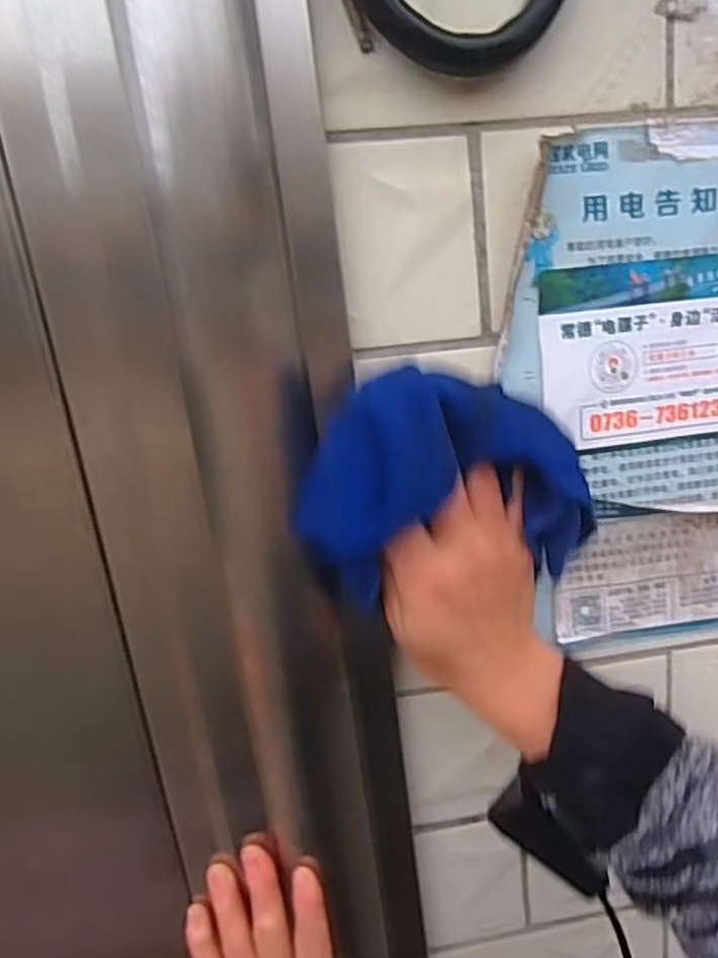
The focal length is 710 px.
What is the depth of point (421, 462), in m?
0.330
